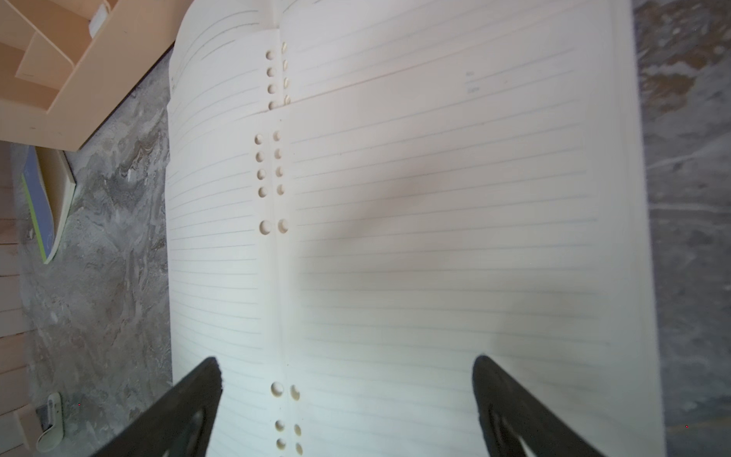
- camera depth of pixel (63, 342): 14.4 in.
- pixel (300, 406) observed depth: 6.0 in.
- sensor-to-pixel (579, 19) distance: 4.2 in.
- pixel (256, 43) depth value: 6.4 in.
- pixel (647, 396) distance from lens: 4.0 in.
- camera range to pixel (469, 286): 5.0 in.
